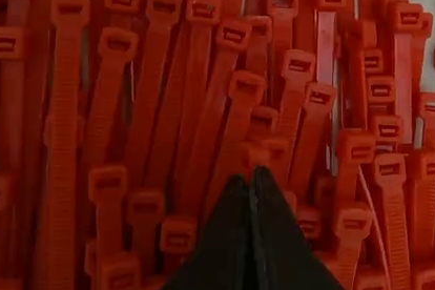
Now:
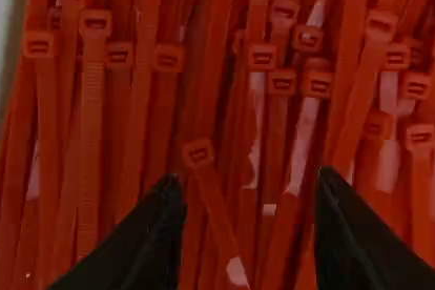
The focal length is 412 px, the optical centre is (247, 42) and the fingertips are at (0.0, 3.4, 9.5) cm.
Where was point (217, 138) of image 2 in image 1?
out of view
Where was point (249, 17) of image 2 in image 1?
[99, 228]
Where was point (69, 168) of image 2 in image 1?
out of view
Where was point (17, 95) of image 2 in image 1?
out of view
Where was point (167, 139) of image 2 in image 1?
out of view
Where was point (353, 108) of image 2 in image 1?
out of view
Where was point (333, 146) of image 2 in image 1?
out of view
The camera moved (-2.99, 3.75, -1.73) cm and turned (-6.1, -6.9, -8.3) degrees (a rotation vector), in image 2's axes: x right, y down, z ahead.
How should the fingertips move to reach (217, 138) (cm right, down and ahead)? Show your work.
In image 1: out of view, so can't triangulate
Depth by eye ≈ 12.8 cm
Right of the camera = (x − centre x) × depth ÷ focal length = (217 − 247) × 12.8 ÷ 412 = -0.9 cm
Down from the camera = (y − centre y) × depth ÷ focal length = (138 − 42) × 12.8 ÷ 412 = 3.0 cm
From the fingertips = (right, down, depth) − fingertips = (-0.9, 3.0, 12.8) − (0.0, 3.4, 9.5) = (-0.9, -0.4, 3.3) cm
If I closed now, would that point be between the fingertips? no
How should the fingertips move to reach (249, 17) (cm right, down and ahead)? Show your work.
In image 1: (99, 228)
Lens distortion: small
Corrected for the turn = (99, 228) rotated by (6.1, 6.9, 8.3) degrees = (137, 154)
Disparity in y = 154 − 17 = 137 px
Pixels from centre = 154 − 42 = 112 px
Depth = (focal length × move down − pixels from centre × move ahead) ÷ disparity = (412 × 3.75 − 112 × (-1.73)) ÷ 137 = (1545 − (-193.76)) ÷ 137 = 1738.76 ÷ 137 = 12.7 cm
Right of the camera = (x − centre x) × depth ÷ focal length = (249 − 247) × 12.7 ÷ 412 = 0.1 cm
Down from the camera = (y − centre y) × depth ÷ focal length = (17 − 42) × 12.7 ÷ 412 = -0.8 cm
From the fingertips = (right, down, depth) − fingertips = (0.1, -0.8, 12.7) − (0.0, 3.4, 9.5) = (0.1, -4.2, 3.2) cm
If I closed now, would that point be between the fingertips? no
